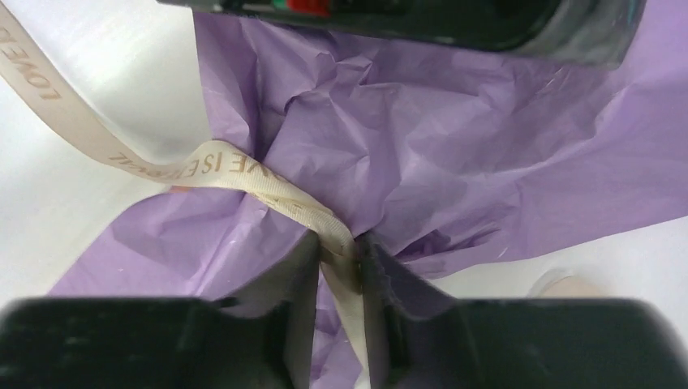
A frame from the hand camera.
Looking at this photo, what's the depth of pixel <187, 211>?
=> It's 6.1 in away.
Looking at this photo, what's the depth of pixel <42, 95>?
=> It's 7.2 in away.
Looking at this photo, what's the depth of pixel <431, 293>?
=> It's 3.1 in away.
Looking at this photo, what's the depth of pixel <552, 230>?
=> It's 7.0 in away.
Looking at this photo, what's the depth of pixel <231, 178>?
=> It's 5.4 in away.
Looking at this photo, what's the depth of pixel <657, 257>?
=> It's 7.7 in away.
